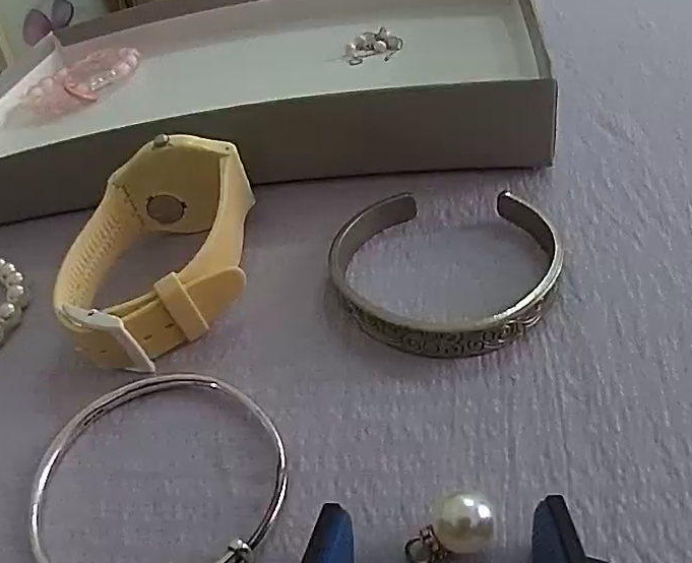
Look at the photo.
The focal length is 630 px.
* **distance the point at column 121, row 377 to the carved cuff @ column 446, row 279:** 10.0 cm
* **depth at the yellow watch @ column 154, row 256:** 21.6 cm
* **depth gap the carved cuff @ column 446, row 279 vs the pearl pendant @ column 458, row 526:** 6.5 cm
* **proximity winner the point at column 107, row 141 vs the point at column 569, row 439:** the point at column 569, row 439
* **depth reading for the point at column 208, row 447:** 15.1 cm
* **the grey tray @ column 378, row 138 z-depth:** 21.3 cm
